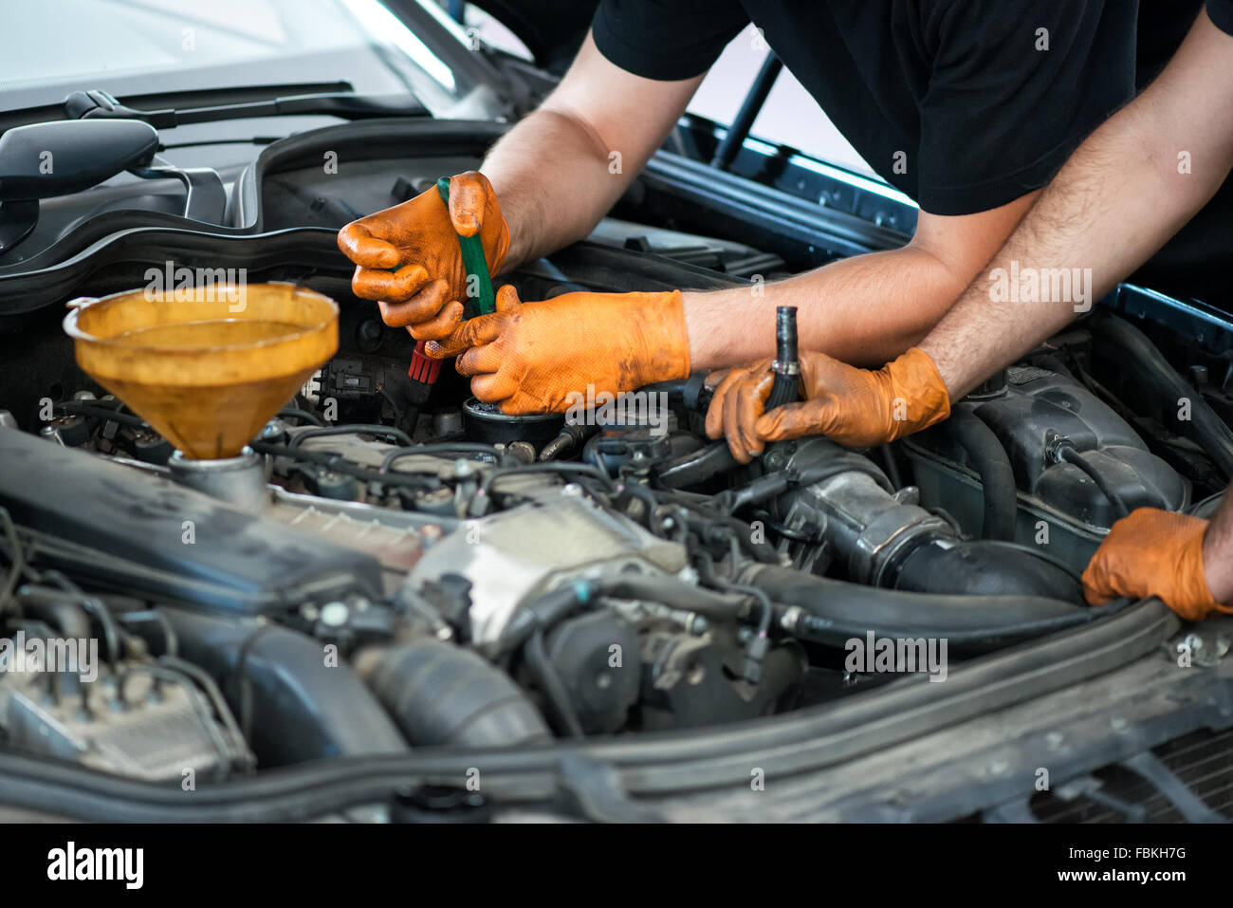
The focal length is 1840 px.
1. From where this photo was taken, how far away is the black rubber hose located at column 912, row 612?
1.15 metres
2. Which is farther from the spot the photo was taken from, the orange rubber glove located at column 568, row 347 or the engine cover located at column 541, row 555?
the orange rubber glove
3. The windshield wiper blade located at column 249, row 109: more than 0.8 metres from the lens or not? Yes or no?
yes
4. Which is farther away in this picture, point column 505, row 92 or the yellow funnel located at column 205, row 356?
point column 505, row 92
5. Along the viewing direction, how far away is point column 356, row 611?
1.03 metres
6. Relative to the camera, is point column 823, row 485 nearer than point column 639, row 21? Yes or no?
yes
